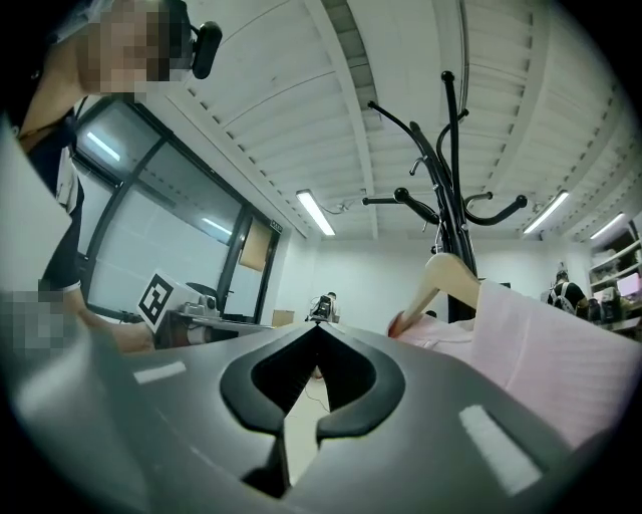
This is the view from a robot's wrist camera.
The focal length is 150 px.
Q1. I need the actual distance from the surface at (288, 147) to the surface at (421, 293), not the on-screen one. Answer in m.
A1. That's roughly 2.033 meters.

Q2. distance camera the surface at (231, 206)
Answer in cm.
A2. It's 218.9 centimeters away.

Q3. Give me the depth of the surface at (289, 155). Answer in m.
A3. It's 1.749 meters away.

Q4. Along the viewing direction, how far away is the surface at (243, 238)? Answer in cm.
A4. It's roughly 231.7 centimeters from the lens.

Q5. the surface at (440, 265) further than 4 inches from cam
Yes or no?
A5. Yes.

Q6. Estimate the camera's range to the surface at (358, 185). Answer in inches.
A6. Somewhere near 81.0 inches.

